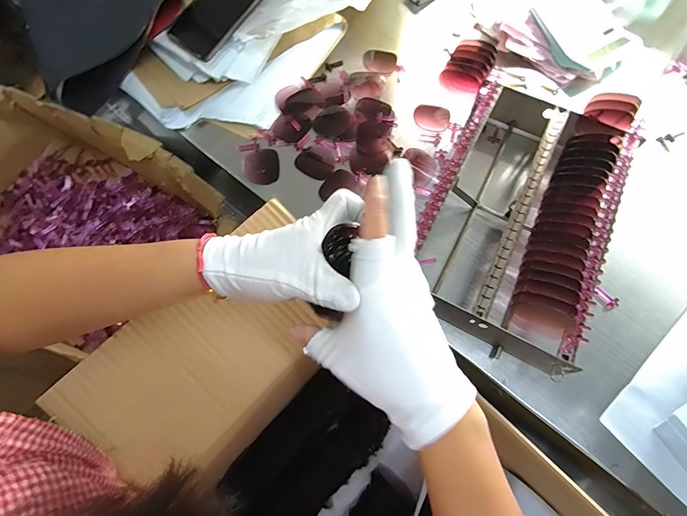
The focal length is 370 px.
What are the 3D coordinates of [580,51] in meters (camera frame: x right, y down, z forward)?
(0.358, -0.311, 0.561)

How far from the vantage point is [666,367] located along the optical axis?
1.307 ft

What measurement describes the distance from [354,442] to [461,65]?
1.559 ft

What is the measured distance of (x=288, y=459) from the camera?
0.46 m

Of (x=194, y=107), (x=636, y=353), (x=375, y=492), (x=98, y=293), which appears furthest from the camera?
(x=194, y=107)

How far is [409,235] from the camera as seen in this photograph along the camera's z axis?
0.24 metres

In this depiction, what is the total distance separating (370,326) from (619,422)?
332mm

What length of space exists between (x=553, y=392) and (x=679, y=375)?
12.8 cm

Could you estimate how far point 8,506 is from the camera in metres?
0.19

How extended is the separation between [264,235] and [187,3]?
42.3 centimetres

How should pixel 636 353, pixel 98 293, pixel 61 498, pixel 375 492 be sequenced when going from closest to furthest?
pixel 61 498 → pixel 98 293 → pixel 636 353 → pixel 375 492

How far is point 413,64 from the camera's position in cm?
58.1

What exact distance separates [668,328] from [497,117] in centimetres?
33.3

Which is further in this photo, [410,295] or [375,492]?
[375,492]

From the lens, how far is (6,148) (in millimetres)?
603

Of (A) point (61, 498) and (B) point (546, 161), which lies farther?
(B) point (546, 161)

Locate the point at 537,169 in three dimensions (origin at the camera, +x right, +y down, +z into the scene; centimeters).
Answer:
(22.7, -10.3, 43.3)

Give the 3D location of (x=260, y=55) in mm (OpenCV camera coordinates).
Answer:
(-117, -287, 525)

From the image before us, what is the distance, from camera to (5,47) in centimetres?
66.7

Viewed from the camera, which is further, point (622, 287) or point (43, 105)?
point (43, 105)

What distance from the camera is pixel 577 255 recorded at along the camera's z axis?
0.34 metres

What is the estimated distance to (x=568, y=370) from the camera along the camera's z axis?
36.4 centimetres

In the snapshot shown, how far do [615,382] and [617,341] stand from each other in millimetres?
46
